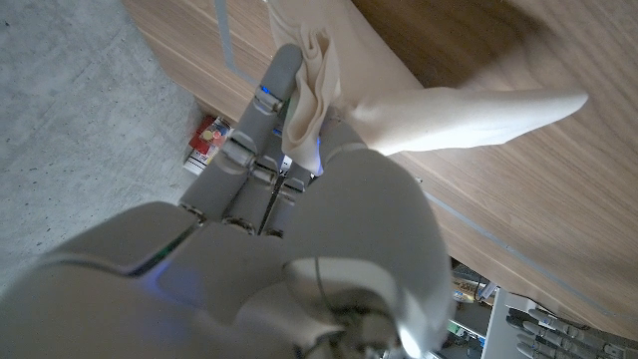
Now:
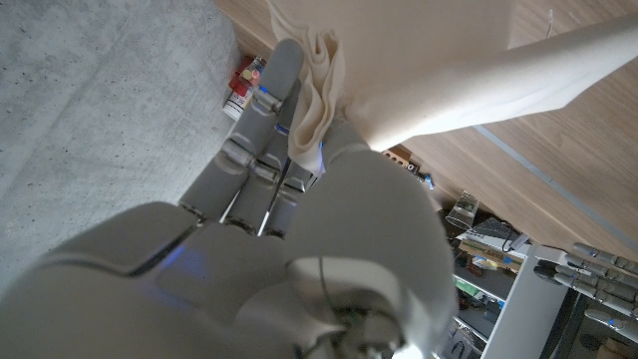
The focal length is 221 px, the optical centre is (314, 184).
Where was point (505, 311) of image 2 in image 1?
[487, 349]
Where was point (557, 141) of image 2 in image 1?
[507, 218]
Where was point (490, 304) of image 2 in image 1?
[472, 341]
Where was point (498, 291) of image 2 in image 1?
[478, 328]
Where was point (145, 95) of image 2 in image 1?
[80, 173]
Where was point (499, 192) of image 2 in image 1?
[464, 250]
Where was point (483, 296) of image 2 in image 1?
[464, 333]
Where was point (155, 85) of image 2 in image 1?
[93, 160]
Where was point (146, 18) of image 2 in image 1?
[79, 100]
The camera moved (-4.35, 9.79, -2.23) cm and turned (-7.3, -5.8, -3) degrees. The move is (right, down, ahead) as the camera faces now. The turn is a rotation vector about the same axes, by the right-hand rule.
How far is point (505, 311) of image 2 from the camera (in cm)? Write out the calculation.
Same point in image 1: (487, 349)
Lens distortion: small, but non-square pixels can throw off triangulation
Depth by eye ~ 150.6 cm
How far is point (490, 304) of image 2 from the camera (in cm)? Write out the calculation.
Same point in image 1: (472, 341)
Lens distortion: small, but non-square pixels can throw off triangulation
Depth by eye ~ 180.6 cm
